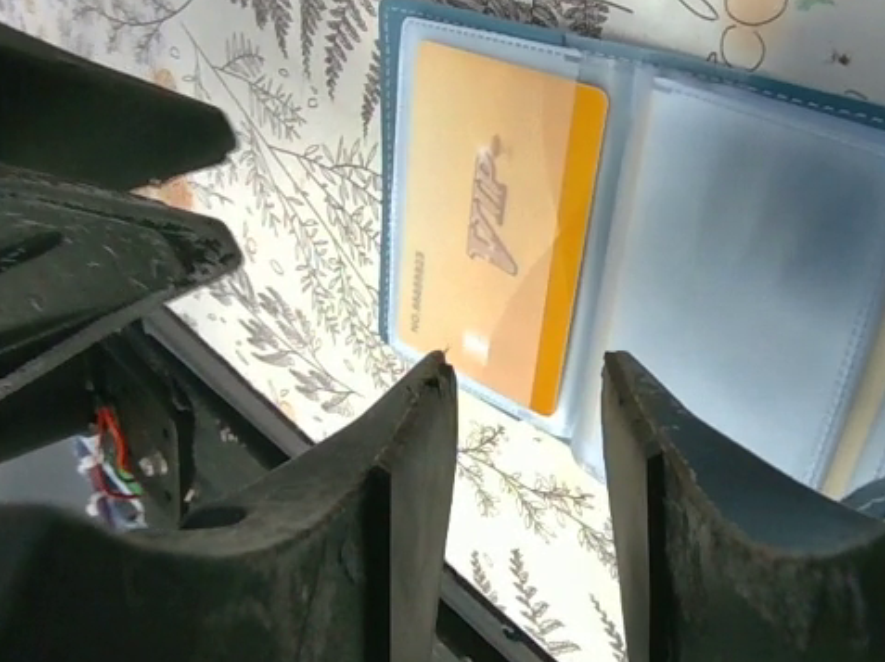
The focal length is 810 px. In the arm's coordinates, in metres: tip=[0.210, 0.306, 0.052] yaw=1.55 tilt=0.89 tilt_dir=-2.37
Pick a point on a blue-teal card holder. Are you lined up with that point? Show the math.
Blue-teal card holder: pixel (763, 177)
Spot straight below the gripper: (637, 317)
Error right in the image ≈ 0.027 m
Error up in the image ≈ 0.035 m
Image right, in the arm's axes = (cos(yaw), sin(yaw)) = (cos(1.55), sin(1.55)) = (0.021, 1.000)
Image up, in the arm's axes = (-sin(yaw), cos(yaw)) = (-1.000, 0.021)
Move = error right × image right + error up × image up = 0.027 × (0.021, 1.000) + 0.035 × (-1.000, 0.021) = (-0.034, 0.028) m
Target = tip + move = (0.210, 0.306) + (-0.034, 0.028) = (0.176, 0.334) m
Length of the move = √((-0.034)² + 0.028²) = 0.044 m
Lined up (within 0.02 m)? 0.044 ≥ 0.02, so no
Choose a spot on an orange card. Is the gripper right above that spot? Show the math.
Orange card: pixel (505, 121)
Spot straight below the gripper: (637, 317)
Error right in the image ≈ -0.037 m
Error up in the image ≈ 0.040 m
Image right, in the arm's axes = (cos(yaw), sin(yaw)) = (cos(1.55), sin(1.55)) = (0.021, 1.000)
Image up, in the arm's axes = (-sin(yaw), cos(yaw)) = (-1.000, 0.021)
Move = error right × image right + error up × image up = -0.037 × (0.021, 1.000) + 0.040 × (-1.000, 0.021) = (-0.041, -0.036) m
Target = tip + move = (0.210, 0.306) + (-0.041, -0.036) = (0.169, 0.270) m
Length of the move = √((-0.041)² + (-0.036)²) = 0.055 m
Lined up (within 0.02 m)? 0.055 ≥ 0.02, so no
